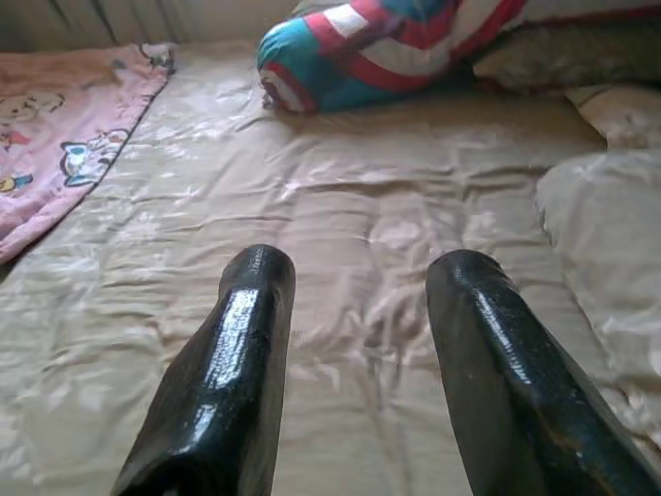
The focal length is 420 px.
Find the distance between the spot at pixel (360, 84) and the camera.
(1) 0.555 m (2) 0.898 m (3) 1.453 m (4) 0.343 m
(2) 0.898 m
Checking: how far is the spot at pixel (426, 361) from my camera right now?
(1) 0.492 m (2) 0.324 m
(1) 0.492 m
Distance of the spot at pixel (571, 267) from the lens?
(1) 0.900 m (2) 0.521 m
(2) 0.521 m
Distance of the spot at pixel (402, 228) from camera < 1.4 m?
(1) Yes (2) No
(1) Yes
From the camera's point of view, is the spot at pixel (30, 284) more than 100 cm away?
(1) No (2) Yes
(1) No
